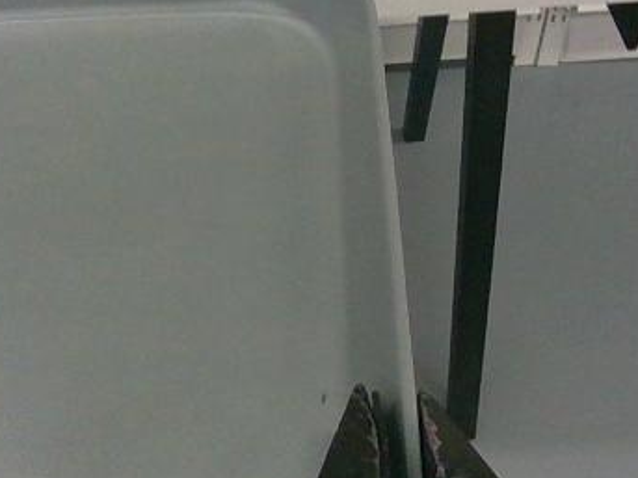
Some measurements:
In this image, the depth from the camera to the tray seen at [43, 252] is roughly 13 cm.
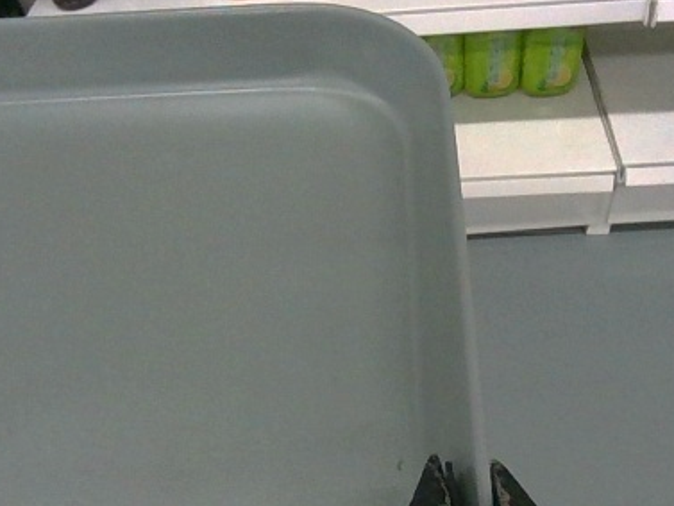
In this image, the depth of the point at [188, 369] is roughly 12 cm.
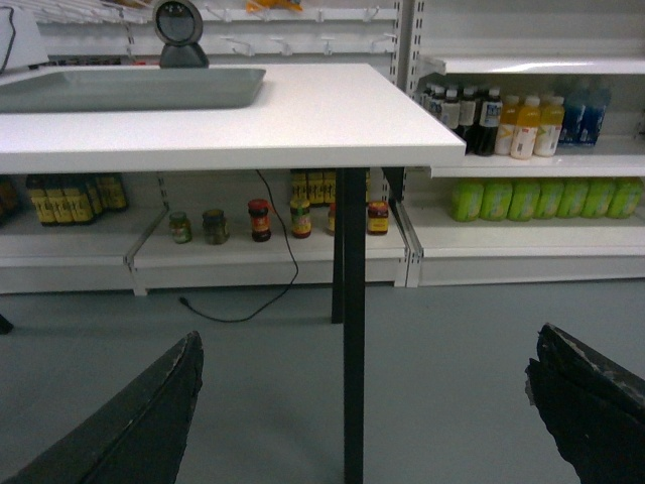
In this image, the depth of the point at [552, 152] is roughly 137 cm.
